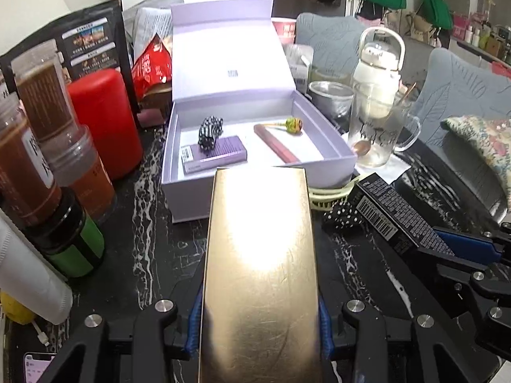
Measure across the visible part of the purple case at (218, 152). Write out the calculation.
True size ≈ 9.1 cm
Endpoints: (182, 161), (244, 146)
Apparent size = √((244 - 182)² + (161 - 146)²) = 64 px
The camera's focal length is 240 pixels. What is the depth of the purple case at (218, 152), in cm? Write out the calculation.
Distance = focal length · true size / apparent size = 240 · 9.1 / 64 = 34.1 cm
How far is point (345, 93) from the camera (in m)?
0.458
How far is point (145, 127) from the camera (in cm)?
43.8
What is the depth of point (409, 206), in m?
0.144
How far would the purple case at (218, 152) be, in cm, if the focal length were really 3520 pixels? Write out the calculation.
Distance = focal length · true size / apparent size = 3520 · 9.1 / 64 = 500.5 cm
